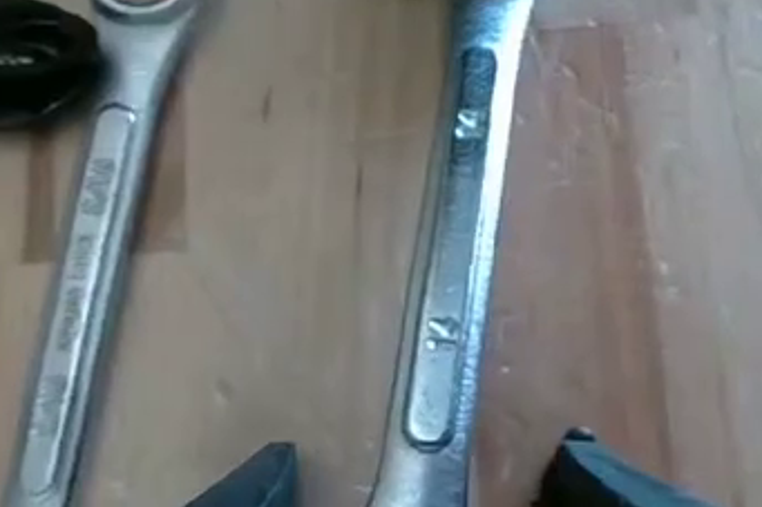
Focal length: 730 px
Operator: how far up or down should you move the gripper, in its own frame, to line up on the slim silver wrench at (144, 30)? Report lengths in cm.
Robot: up by 6 cm
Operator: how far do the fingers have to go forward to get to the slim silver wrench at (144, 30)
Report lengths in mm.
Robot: 32 mm
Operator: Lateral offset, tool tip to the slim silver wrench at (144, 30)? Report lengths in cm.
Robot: left by 5 cm
